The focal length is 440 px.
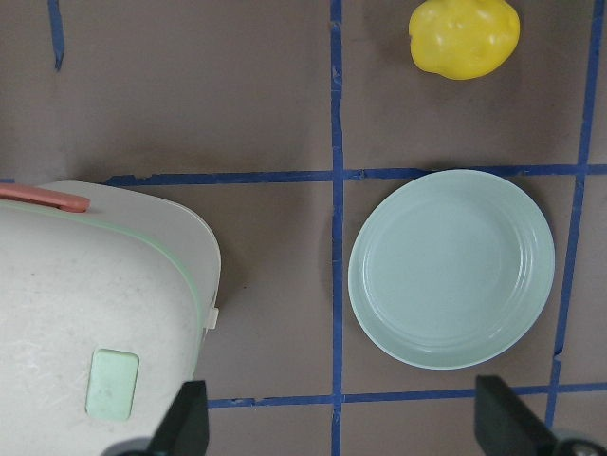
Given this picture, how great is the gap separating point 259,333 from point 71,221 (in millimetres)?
240

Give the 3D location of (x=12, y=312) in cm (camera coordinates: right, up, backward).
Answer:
(-16.4, -4.8, -24.0)

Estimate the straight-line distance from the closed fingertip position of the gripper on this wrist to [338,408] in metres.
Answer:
0.341

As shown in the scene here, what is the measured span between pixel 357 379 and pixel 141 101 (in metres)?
0.348

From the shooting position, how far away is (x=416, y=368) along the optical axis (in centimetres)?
46.5

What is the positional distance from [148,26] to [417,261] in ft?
1.070

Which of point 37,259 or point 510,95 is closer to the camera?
point 37,259

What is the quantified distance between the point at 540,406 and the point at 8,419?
49.6 cm

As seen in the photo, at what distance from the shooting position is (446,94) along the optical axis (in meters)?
0.402

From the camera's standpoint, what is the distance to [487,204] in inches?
16.37

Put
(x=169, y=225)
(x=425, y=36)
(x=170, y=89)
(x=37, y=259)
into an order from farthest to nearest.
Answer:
(x=170, y=89) > (x=425, y=36) > (x=169, y=225) > (x=37, y=259)

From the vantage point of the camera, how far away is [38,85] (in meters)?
0.387

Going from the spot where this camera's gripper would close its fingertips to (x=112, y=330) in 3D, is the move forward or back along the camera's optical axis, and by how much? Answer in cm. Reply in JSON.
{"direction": "forward", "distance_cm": 8.7}

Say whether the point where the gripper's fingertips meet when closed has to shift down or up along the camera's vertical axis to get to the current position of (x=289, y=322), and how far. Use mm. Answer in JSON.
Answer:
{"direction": "down", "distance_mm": 39}

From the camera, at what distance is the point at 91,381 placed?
0.251m

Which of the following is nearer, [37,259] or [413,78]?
[37,259]

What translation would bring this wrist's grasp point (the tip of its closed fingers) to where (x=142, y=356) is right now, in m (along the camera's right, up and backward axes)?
(-0.107, -0.016, -0.092)

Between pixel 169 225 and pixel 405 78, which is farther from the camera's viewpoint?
pixel 405 78

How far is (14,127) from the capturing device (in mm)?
393

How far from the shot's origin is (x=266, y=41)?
386 millimetres

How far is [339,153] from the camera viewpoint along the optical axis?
41.1 centimetres

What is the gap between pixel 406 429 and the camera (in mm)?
481

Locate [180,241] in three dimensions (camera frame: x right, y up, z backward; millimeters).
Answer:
(-89, -12, -304)

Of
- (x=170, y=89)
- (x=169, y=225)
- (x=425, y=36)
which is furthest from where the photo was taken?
(x=170, y=89)

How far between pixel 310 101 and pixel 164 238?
0.192 m

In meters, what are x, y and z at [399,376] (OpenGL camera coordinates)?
(0.096, -0.161, -0.466)

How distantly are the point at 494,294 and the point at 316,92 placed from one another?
0.265 meters
